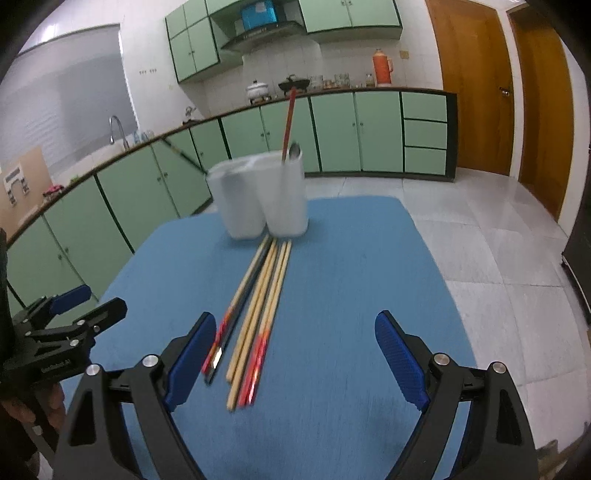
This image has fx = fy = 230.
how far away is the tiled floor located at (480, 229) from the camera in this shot 100.7 cm
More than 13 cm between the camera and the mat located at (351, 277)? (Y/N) Y
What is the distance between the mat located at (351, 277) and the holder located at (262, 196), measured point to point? 17.1 cm
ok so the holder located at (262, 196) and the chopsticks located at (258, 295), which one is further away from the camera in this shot the holder
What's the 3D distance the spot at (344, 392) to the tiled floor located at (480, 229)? 137.3 cm
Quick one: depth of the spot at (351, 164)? 179.0 cm
